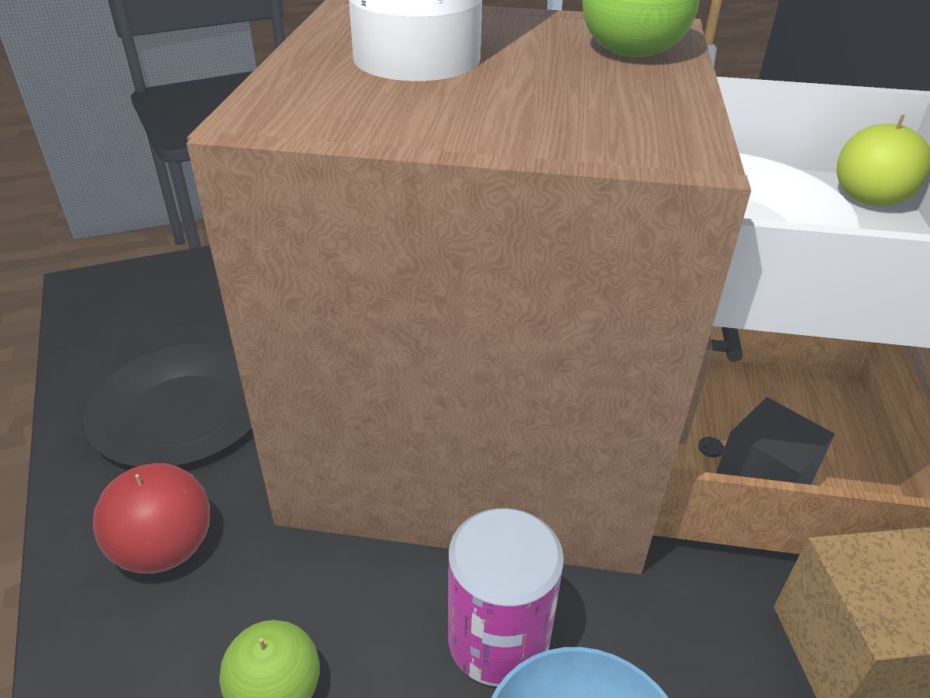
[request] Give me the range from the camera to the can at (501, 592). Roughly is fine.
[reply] Approx. 47 cm.
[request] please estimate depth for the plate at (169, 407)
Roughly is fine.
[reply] Approx. 73 cm.
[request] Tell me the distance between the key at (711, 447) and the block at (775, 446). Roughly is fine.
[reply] Approx. 8 cm.
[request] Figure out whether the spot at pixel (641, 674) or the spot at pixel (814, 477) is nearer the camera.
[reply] The spot at pixel (641, 674).
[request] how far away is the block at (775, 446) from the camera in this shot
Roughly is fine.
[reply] Approx. 60 cm.
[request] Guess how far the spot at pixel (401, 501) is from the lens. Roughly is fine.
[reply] Approx. 59 cm.
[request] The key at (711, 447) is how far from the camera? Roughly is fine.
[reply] Approx. 68 cm.
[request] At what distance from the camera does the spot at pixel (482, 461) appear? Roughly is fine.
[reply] Approx. 55 cm.
